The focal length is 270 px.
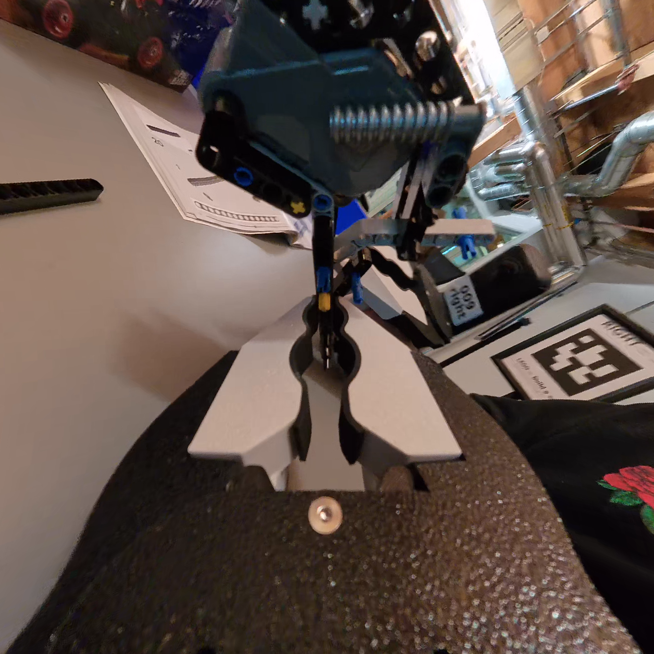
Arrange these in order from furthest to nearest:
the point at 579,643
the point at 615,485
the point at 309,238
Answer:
the point at 309,238, the point at 615,485, the point at 579,643

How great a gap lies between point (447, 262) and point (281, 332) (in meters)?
1.834

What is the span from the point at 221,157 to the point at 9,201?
0.097 meters

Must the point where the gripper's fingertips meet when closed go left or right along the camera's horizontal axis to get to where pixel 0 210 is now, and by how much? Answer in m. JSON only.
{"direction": "left", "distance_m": 0.126}

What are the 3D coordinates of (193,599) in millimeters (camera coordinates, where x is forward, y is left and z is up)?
(41, 20, -40)

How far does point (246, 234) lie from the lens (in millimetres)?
286

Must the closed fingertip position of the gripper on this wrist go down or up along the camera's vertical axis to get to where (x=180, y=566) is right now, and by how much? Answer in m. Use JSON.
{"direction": "down", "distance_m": 0.053}

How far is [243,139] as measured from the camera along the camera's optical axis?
79 millimetres

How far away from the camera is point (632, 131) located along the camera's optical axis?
206.2cm

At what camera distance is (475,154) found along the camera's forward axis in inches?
136.88

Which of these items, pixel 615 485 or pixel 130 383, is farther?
pixel 615 485

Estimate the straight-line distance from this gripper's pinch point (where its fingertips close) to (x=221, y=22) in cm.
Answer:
36.8

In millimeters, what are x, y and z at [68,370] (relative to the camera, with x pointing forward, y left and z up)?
(100, 94, -16)

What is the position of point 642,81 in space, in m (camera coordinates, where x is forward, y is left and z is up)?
(2.449, -2.814, 2.193)

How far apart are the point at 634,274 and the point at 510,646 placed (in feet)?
14.926

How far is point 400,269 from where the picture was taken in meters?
0.215

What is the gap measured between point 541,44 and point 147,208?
14.884ft

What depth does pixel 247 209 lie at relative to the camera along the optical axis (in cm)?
30.0

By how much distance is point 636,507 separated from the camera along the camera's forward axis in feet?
0.740

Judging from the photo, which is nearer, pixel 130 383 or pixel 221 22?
pixel 130 383

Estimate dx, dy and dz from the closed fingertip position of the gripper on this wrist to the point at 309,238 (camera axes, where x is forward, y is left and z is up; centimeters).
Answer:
(33.6, 3.2, 14.3)

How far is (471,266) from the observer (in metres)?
3.975

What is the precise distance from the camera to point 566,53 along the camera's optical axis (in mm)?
2862

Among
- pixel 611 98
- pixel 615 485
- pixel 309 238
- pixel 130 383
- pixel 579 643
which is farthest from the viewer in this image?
pixel 611 98

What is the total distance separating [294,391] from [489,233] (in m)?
0.096

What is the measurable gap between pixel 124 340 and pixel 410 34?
146 mm

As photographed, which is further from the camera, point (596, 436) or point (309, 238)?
point (309, 238)
